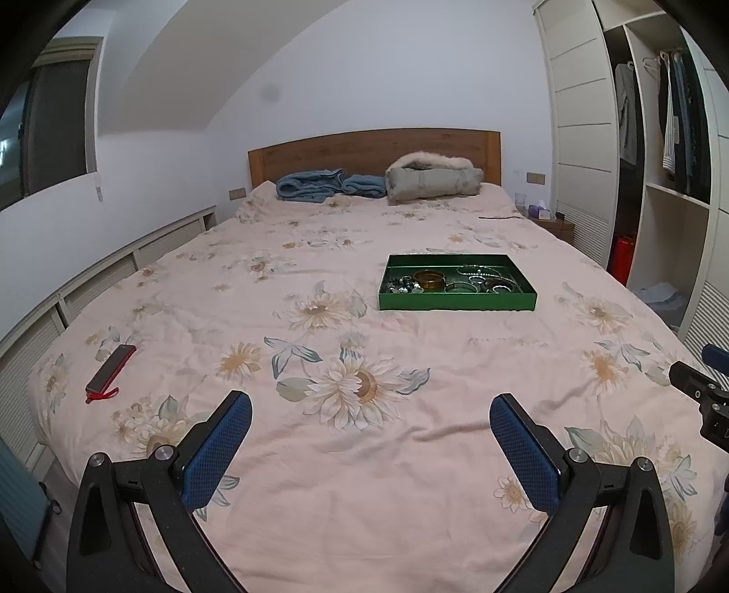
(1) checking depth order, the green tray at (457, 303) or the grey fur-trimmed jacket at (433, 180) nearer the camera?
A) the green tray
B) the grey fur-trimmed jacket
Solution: A
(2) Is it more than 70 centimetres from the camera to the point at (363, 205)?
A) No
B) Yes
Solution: B
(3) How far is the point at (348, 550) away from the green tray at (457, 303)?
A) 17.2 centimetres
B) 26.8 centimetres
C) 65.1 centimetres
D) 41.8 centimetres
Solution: D
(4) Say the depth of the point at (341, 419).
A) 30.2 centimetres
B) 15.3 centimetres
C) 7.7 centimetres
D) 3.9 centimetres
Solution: A
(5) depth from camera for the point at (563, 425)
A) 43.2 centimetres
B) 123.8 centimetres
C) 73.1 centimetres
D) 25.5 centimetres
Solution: D
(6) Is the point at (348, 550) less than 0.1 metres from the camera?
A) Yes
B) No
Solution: B
